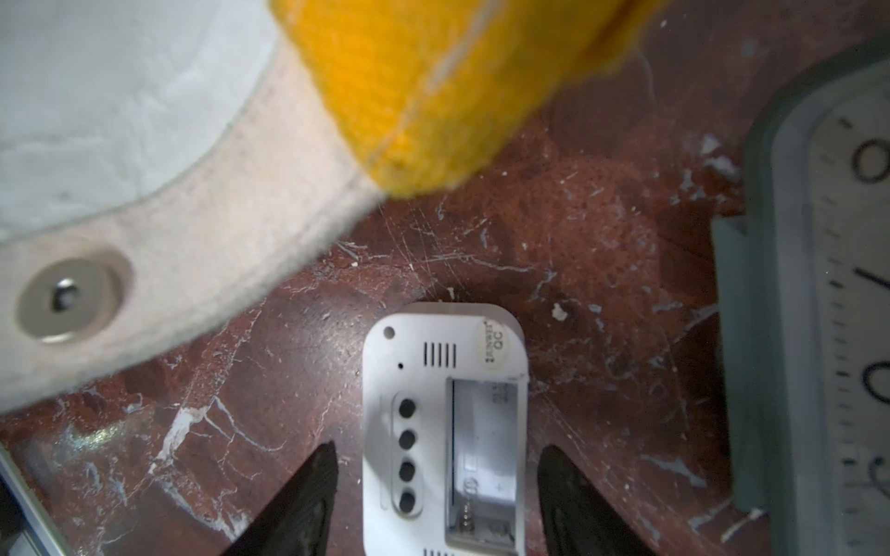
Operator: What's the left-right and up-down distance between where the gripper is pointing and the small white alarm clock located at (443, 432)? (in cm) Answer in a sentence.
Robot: The alignment correction needed for the small white alarm clock located at (443, 432) in the tool frame is 0.2 cm to the right and 0.1 cm up.
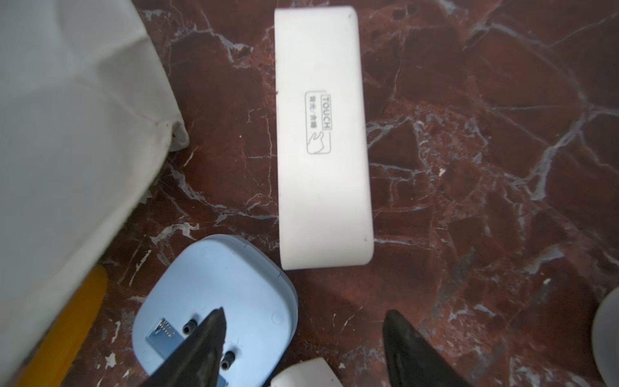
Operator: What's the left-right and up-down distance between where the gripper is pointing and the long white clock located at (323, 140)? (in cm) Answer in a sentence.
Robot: The alignment correction needed for the long white clock located at (323, 140) in the tool frame is 1.0 cm to the right and 6.2 cm up.
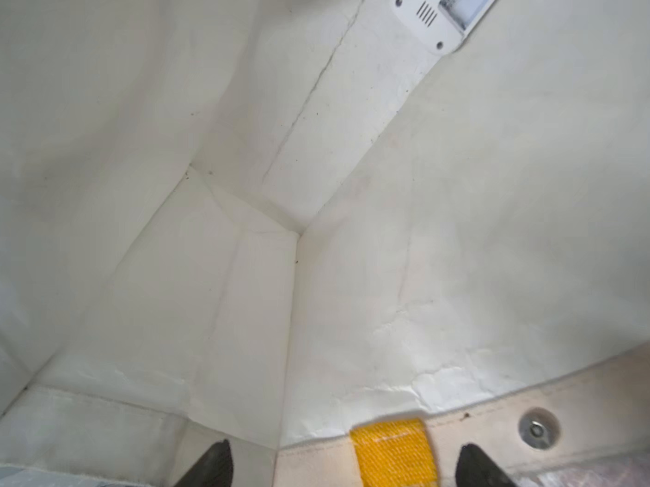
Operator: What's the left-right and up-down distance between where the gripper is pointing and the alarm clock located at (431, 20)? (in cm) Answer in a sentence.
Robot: The alignment correction needed for the alarm clock located at (431, 20) in the tool frame is 5.5 cm to the right and 13.7 cm up.
